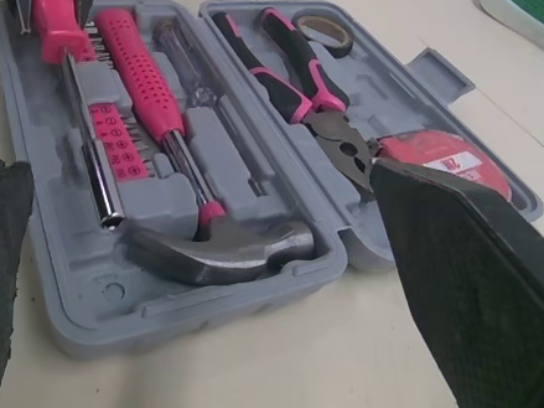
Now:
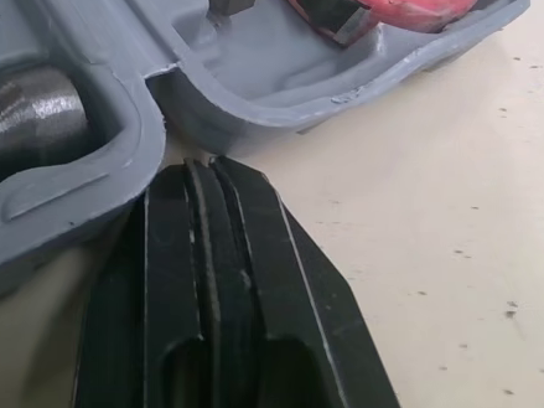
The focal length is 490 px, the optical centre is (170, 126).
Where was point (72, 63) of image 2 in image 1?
[307, 220]
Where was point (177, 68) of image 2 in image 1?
[349, 228]
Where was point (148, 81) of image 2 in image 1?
[338, 232]
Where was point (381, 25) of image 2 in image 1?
hidden
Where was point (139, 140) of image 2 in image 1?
[337, 255]
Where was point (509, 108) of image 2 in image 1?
hidden
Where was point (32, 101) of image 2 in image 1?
[297, 233]
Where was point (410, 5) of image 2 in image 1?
hidden
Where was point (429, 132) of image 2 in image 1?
hidden
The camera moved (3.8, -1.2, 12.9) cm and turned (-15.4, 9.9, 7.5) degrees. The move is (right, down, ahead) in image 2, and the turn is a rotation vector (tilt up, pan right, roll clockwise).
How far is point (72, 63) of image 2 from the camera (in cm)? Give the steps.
Match in image 1: (307, 220)
Lens distortion: small
With the camera's turn undone = (307, 220) rotated by (15.4, -9.9, -7.5) degrees = (220, 74)
Parallax in x = 220 - 72 = 148 px
Pixels from centre = 220 - 170 = 50 px
Depth = (focal length · move right - pixels from centre · move ahead) / parallax = (490 · 3.8 - 50 · 12.9) / 148 = (1862 - 645) / 148 = 1217 / 148 = 8.2 cm
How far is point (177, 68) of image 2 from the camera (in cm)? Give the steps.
Match in image 1: (349, 228)
Lens distortion: small
With the camera's turn undone = (349, 228) rotated by (15.4, -9.9, -7.5) degrees = (259, 76)
Parallax in x = 259 - 177 = 82 px
Pixels from centre = 259 - 170 = 89 px
Depth = (focal length · move right - pixels from centre · move ahead) / parallax = (490 · 3.8 - 89 · 12.9) / 82 = (1862 - 1148.1) / 82 = 713.9 / 82 = 8.7 cm
